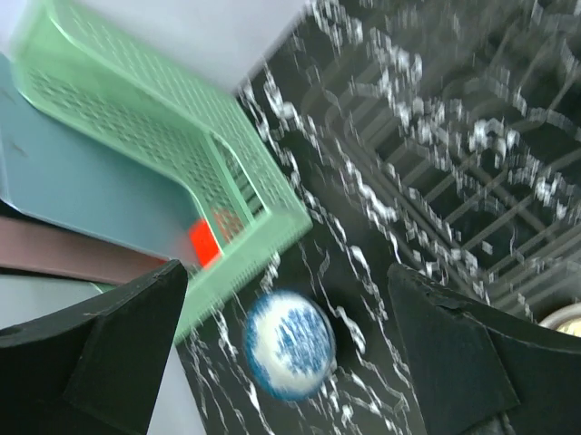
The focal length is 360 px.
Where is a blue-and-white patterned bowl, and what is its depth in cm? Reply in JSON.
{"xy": [289, 337], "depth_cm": 43.4}
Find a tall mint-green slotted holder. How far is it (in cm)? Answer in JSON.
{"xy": [82, 70], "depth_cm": 40.8}
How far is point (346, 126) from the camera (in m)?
0.446
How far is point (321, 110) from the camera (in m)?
0.470
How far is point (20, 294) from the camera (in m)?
0.471
